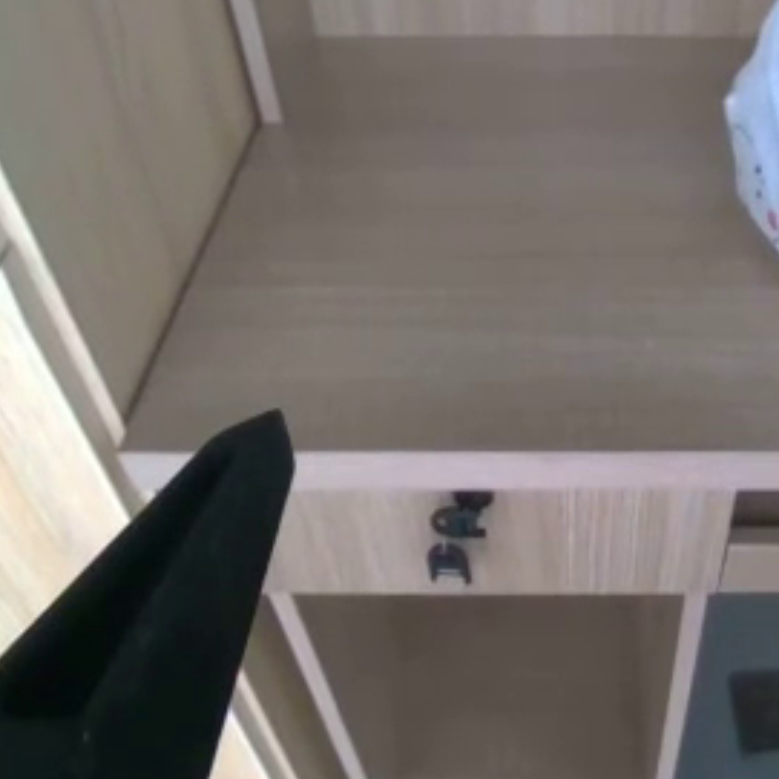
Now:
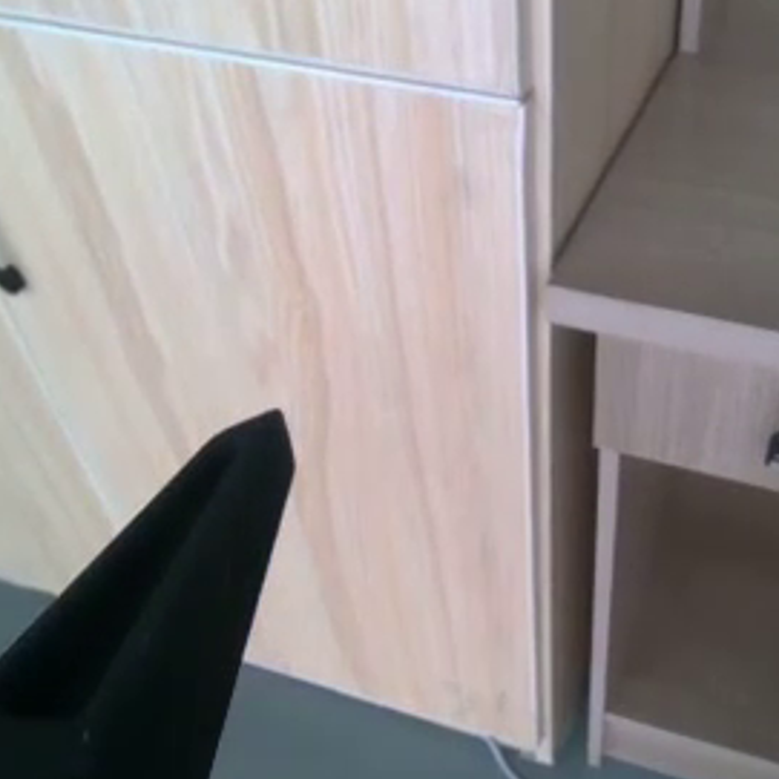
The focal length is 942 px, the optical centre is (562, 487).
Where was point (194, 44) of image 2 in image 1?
out of view
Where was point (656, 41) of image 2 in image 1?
[224, 122]
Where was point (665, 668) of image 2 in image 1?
[438, 758]
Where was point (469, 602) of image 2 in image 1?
hidden
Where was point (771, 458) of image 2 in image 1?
[436, 572]
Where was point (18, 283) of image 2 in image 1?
out of view
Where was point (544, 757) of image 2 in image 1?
out of view
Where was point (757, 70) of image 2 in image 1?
[351, 131]
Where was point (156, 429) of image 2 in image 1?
out of view
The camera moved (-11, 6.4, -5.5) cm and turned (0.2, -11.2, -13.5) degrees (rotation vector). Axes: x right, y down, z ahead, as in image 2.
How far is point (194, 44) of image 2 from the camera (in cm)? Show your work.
In image 1: out of view, so can't triangulate
Depth: about 51.4 cm
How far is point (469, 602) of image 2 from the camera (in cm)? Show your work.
In image 1: hidden, so can't triangulate
Depth: about 84.9 cm
